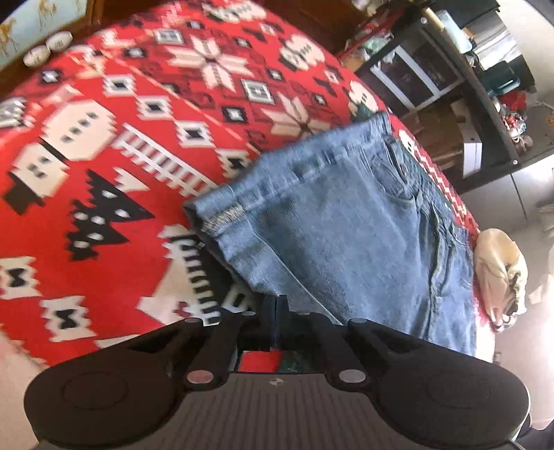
farther from viewpoint pixel <445, 129> vs pixel <196, 143>	pixel <445, 129>
distance pixel <445, 129> to pixel <295, 276> (m)	1.592
Distance (pixel <196, 143>, pixel <333, 31>) (m)	1.342
estimated 3D distance, pixel <348, 41> to pixel <211, 264> (m)	1.417
